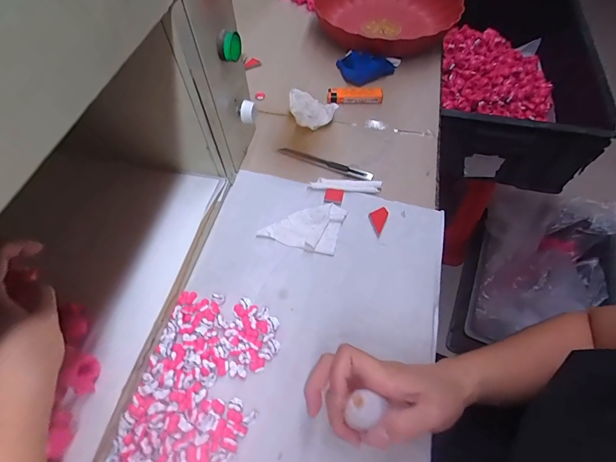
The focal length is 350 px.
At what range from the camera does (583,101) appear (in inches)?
34.94

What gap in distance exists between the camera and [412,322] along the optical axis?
0.345 m

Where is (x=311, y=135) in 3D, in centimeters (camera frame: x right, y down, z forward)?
(0.5, -13.2, 47.9)

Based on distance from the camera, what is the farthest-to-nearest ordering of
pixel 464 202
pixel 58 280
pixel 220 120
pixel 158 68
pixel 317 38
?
1. pixel 464 202
2. pixel 317 38
3. pixel 58 280
4. pixel 220 120
5. pixel 158 68

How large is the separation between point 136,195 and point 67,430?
1.043 ft

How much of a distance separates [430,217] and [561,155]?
1.308 feet

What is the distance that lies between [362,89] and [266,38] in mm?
401

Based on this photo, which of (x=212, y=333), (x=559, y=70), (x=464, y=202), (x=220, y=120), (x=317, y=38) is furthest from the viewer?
(x=464, y=202)

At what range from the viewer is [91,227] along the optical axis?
0.505 m

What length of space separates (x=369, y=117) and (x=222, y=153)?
0.734 feet

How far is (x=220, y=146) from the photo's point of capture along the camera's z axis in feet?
1.283

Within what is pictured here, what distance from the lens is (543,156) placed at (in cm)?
63.4

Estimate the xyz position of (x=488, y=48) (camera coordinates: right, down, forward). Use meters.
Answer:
(0.389, -0.393, 0.749)

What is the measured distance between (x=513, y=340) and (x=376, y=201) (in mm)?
203

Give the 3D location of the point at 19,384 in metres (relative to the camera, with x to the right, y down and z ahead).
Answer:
(-0.166, 0.088, 0.200)

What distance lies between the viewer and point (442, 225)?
15.72 inches

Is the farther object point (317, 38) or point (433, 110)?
point (317, 38)

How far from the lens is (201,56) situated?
0.316 m

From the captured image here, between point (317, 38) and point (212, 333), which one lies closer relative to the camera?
point (212, 333)

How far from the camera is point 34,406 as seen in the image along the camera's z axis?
20.1cm

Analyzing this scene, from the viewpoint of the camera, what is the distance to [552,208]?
3.372ft

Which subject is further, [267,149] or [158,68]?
[267,149]

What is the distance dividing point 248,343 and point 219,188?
0.613 feet
